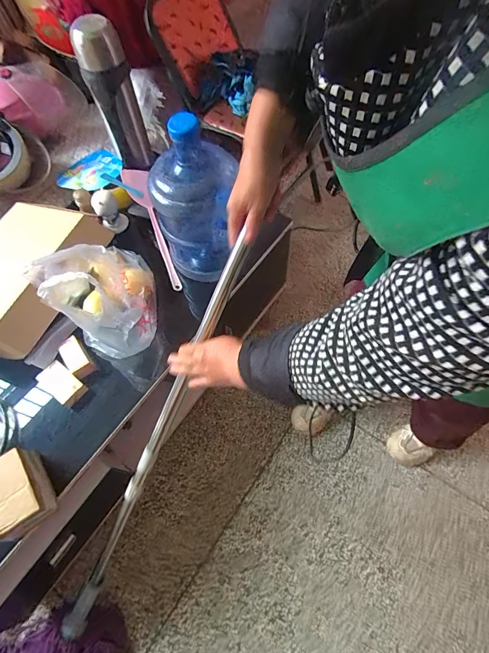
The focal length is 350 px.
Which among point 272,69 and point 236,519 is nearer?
point 272,69

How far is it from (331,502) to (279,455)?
0.633ft

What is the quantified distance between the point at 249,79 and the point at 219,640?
5.072ft

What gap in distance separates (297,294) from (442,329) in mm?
1230

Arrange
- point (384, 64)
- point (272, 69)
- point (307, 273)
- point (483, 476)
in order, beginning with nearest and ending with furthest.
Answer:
point (384, 64), point (272, 69), point (483, 476), point (307, 273)

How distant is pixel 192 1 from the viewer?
3.501 ft

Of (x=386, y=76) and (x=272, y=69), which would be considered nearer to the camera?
(x=386, y=76)

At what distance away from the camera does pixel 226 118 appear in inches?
44.47

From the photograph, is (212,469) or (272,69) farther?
(212,469)

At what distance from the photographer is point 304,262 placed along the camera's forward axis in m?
1.438

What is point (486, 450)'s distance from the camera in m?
1.060

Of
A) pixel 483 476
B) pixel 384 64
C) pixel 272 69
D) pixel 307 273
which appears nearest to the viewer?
pixel 384 64

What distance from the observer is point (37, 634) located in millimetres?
915

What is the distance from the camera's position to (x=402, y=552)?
3.144 feet

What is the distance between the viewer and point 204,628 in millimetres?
911

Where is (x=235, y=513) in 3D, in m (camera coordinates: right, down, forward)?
(-0.026, 0.535, 1.015)

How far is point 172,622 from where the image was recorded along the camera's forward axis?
911 mm

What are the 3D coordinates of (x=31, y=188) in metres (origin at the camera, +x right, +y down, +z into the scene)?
(-0.647, -0.418, 1.076)

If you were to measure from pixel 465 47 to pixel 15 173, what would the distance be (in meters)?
1.218

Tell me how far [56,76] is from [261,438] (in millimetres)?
1376

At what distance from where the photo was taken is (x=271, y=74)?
395 mm

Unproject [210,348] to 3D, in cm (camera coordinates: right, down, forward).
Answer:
(-5.0, 3.2, 53.1)

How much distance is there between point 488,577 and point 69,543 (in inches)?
41.92
